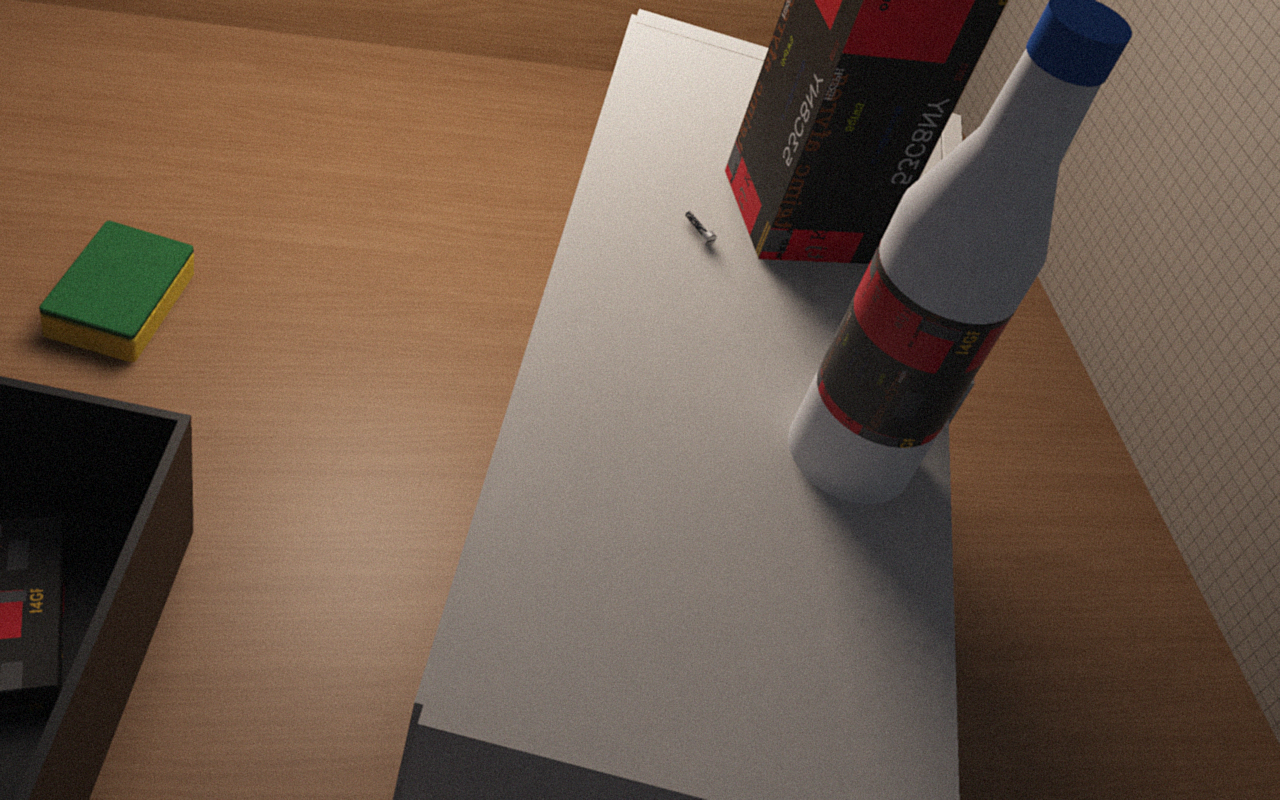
[request] From where this photo was taken, how far away is the sponge at column 117, row 291, in centimeters?
[reply] About 95.3 centimeters from the camera.
[request] Between the bottle at column 952, row 268 and the bolt at column 705, row 234, which is at greater depth?
[reply] The bolt is further.
[request] What is the true 3D distance from the spot at pixel column 21, row 436 to the bolt at column 705, row 234, in centimeters?
[reply] Looks like 45.1 centimeters.
[request] Quick one: depth of the spot at pixel column 21, row 436, in centimeters?
[reply] The depth is 79.7 centimeters.
[request] Say the depth of the spot at pixel column 457, row 324. Use centimeters.
[reply] 105.8 centimeters from the camera.
